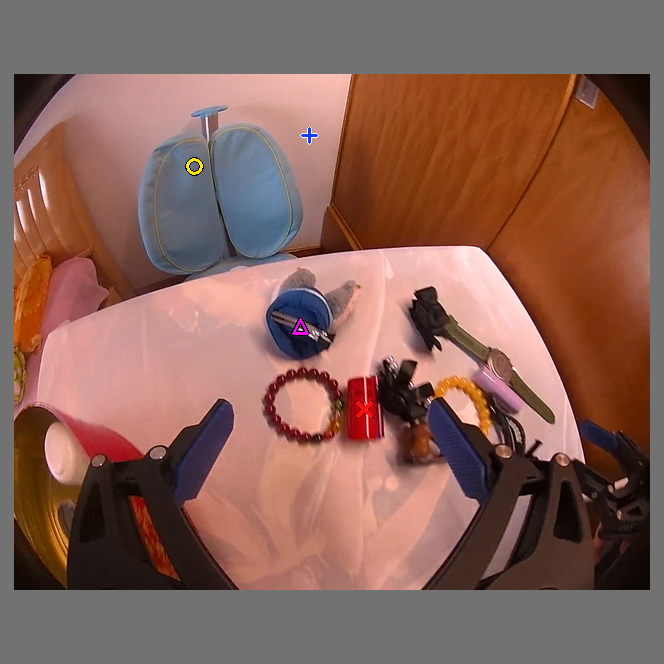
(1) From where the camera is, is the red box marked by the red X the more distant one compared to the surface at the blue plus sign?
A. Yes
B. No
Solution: B
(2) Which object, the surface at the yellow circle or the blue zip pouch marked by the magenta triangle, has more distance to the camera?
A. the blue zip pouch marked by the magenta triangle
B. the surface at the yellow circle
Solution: B
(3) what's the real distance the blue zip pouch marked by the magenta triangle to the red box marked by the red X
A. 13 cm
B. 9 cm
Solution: B
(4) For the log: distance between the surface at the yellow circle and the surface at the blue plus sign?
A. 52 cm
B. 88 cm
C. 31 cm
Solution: A
